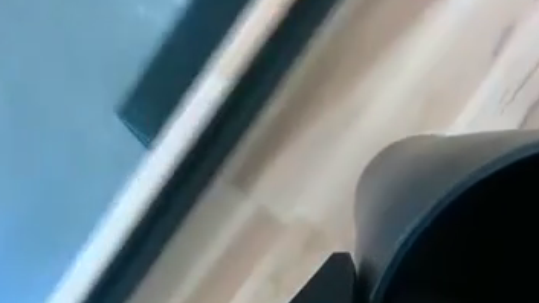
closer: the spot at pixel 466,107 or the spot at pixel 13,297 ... The spot at pixel 466,107
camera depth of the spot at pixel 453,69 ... 12.1 in
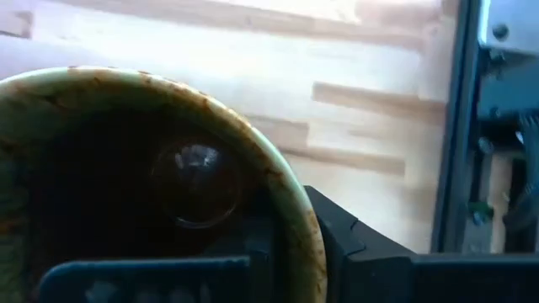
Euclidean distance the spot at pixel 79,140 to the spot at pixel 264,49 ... 4.9 in
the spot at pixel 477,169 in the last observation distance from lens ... 6.7 in
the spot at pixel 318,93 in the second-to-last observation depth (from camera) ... 12.9 in
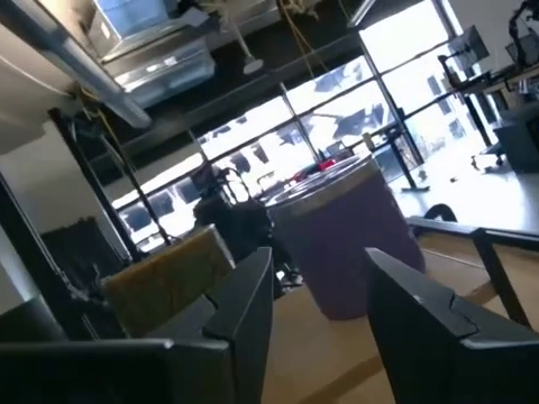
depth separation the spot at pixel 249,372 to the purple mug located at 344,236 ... 7.7 in
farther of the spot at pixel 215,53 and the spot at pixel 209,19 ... The spot at pixel 215,53
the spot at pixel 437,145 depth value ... 186.7 in
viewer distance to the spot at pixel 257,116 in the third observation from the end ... 13.2 in
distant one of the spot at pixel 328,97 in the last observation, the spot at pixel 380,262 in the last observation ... The spot at pixel 328,97 in the last observation
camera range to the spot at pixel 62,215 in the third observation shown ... 156.0 in
